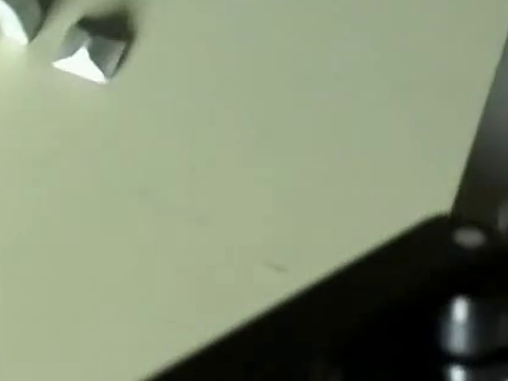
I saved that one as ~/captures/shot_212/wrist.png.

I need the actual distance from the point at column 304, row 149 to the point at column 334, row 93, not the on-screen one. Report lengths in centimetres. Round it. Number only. 2
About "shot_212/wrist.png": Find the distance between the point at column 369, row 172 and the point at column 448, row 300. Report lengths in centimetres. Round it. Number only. 16
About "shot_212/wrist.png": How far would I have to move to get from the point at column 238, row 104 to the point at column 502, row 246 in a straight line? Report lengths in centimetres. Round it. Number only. 16
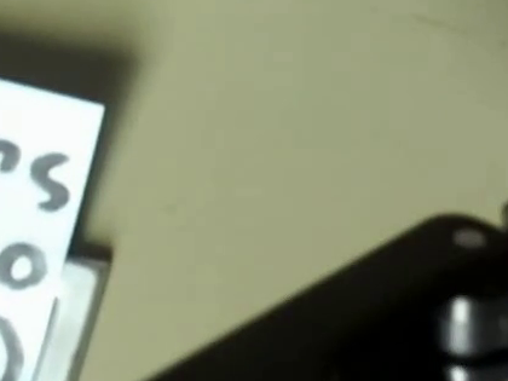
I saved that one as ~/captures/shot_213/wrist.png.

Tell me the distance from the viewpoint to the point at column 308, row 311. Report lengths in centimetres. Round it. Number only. 11
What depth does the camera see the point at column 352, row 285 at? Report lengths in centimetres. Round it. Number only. 11
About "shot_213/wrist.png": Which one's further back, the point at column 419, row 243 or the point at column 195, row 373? point at column 419, row 243
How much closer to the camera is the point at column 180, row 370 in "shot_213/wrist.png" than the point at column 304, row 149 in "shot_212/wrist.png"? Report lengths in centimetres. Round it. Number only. 17
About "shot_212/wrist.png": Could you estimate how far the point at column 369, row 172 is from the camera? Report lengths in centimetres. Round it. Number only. 27
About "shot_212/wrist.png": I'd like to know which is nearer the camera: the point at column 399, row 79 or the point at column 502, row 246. point at column 502, row 246
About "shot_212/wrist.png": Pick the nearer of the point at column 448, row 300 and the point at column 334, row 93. point at column 448, row 300
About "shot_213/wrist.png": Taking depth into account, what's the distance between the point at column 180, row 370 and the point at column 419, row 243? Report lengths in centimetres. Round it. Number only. 4
